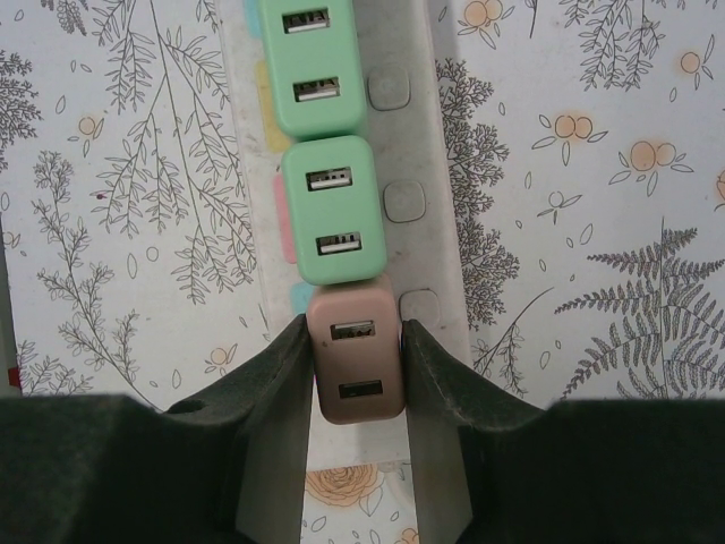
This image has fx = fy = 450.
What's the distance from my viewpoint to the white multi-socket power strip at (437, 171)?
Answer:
16.6 cm
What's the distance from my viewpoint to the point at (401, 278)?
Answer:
17.0 cm
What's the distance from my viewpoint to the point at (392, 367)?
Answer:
12.6 cm
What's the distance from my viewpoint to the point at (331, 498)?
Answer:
21.3 cm
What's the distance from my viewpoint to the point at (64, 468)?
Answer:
3.2 cm
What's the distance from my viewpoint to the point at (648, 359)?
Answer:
20.4 cm
